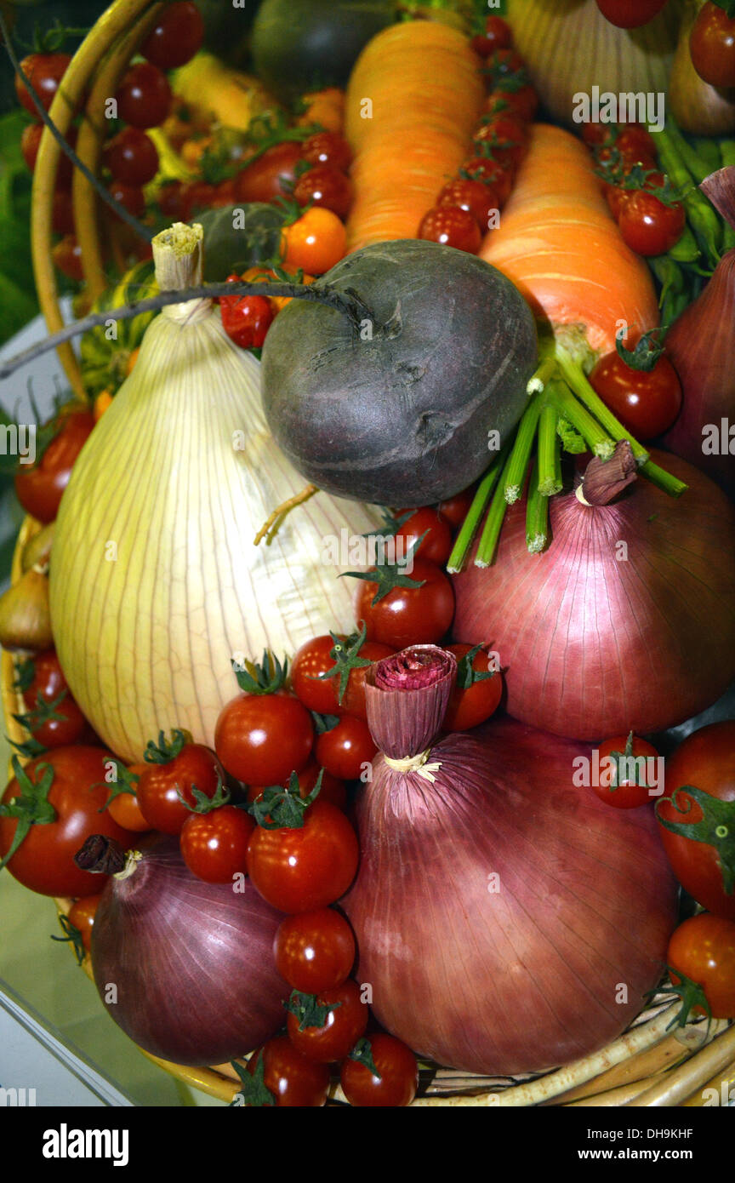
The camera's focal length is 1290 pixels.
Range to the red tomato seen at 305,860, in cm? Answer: 42.6 cm.
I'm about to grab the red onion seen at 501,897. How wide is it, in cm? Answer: 10.8 cm.
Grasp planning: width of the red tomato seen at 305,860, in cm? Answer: 3.7 cm.
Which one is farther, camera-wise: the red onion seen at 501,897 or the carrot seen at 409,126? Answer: The carrot.
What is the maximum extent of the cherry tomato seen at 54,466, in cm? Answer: 5.2 cm.
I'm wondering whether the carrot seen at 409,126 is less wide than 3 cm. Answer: No.
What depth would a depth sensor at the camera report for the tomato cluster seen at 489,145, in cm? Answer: 53.3 cm.
